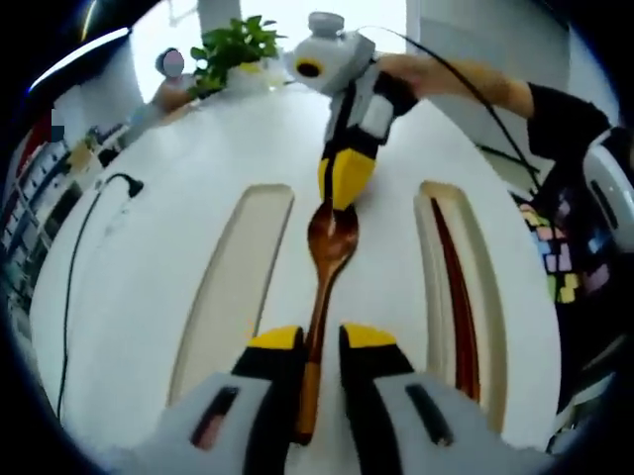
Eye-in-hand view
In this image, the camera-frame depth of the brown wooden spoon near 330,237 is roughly 16.0 cm.
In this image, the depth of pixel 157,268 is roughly 15.5 cm.
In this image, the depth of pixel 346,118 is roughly 18.0 cm.
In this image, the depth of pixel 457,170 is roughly 23.3 cm.
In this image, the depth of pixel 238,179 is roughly 23.5 cm.
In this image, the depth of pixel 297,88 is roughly 60.1 cm.
